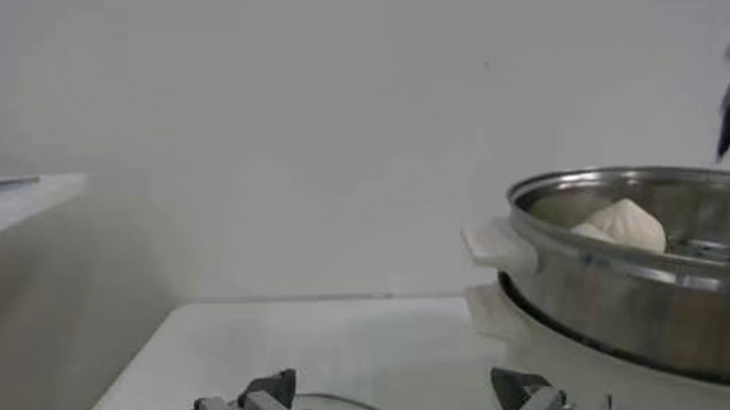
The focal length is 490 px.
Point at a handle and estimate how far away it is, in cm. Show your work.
Location: (499, 250)
Endpoints: (466, 245), (531, 245)
Span in the image = 531 − 466 = 65 px
Physical span ≈ 4.9 cm
Depth = focal length × physical span / span in the image = 490 × 4.9 / 65 = 36.9 cm
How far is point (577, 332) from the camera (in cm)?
32.8
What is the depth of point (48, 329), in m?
0.75
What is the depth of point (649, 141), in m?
0.66
